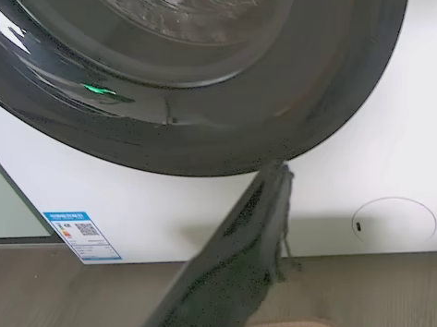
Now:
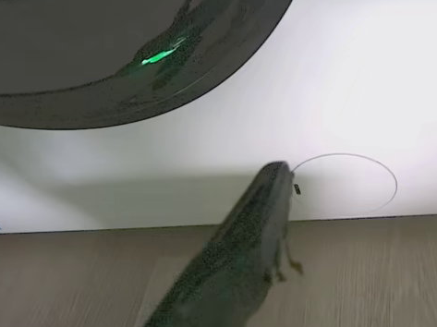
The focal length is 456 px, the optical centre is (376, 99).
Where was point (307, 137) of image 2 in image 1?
[370, 185]
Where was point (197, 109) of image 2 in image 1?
[291, 162]
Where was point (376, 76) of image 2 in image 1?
[421, 137]
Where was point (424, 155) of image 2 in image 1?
out of view
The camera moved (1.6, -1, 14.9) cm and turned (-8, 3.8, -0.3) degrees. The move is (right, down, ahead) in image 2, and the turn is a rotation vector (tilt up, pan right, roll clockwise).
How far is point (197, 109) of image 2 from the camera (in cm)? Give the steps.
Match in image 1: (291, 162)
Lens distortion: small
Corrected for the turn = (291, 162) rotated by (8, -3.8, 0.3) degrees = (260, 98)
Shift in x = 260 - 197 = 63 px
Pixels from centre = 260 - 376 = -116 px
Depth = (focal length * move right - pixels from centre * move ahead) / shift = (456 * 1.6 - (-116) * 14.9) / 63 = (729.6 - (-1728.4)) / 63 = 2458 / 63 = 39.0 cm
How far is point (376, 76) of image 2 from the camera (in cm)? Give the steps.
Match in image 1: (421, 137)
Lens distortion: small
Corrected for the turn = (421, 137) rotated by (8, -3.8, 0.3) degrees = (390, 73)
Shift in x = 390 - 376 = 14 px
Pixels from centre = 390 - 376 = 14 px
Depth = (focal length * move right - pixels from centre * move ahead) / shift = (456 * 1.6 - 14 * 14.9) / 14 = (729.6 - 208.6) / 14 = 521 / 14 = 37.2 cm
